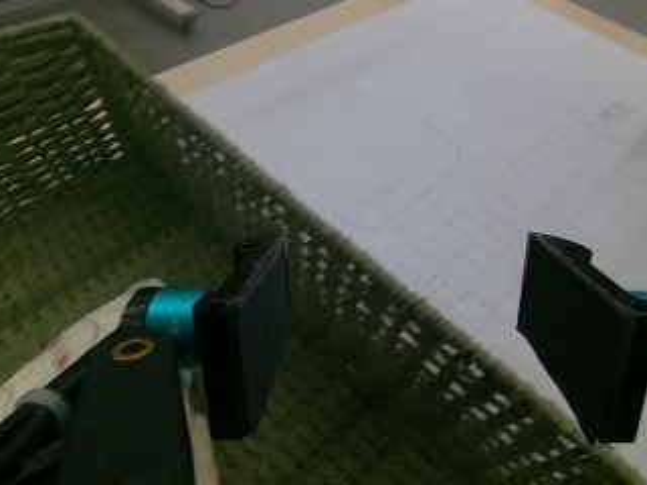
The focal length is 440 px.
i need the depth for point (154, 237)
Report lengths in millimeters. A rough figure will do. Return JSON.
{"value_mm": 315}

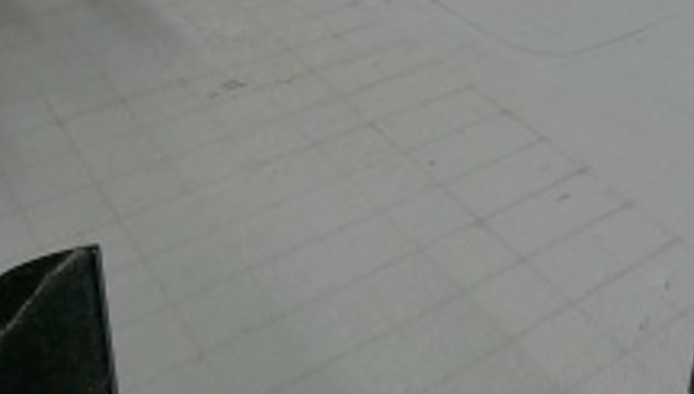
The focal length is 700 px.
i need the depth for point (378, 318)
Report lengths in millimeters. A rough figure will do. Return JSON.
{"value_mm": 189}

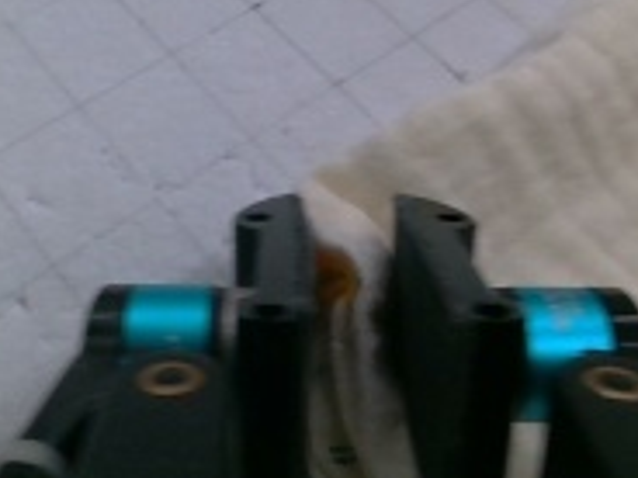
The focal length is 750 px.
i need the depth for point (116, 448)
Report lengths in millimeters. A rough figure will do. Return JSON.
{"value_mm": 60}

